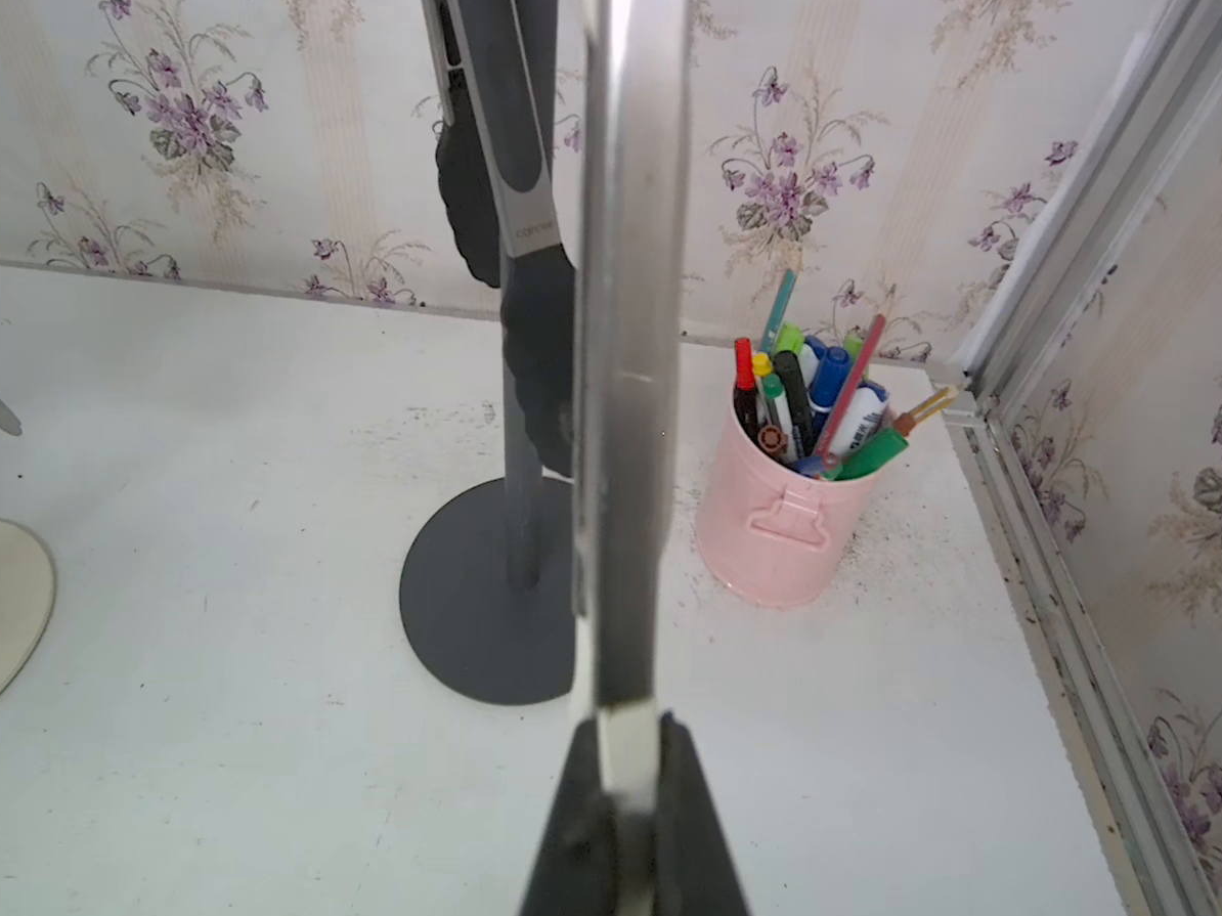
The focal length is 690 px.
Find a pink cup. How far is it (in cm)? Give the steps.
Location: (777, 521)
Edge pixels: (706, 492), (844, 549)
Apparent size = sqrt((844 - 706)**2 + (549 - 492)**2) = 149 px
Real size ~ 8.1 cm
Depth = focal length * real size / apparent size = 690 * 8.1 / 149 = 37.5 cm
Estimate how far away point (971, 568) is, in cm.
45.6
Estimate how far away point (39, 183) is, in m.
0.551
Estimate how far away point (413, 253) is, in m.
0.585
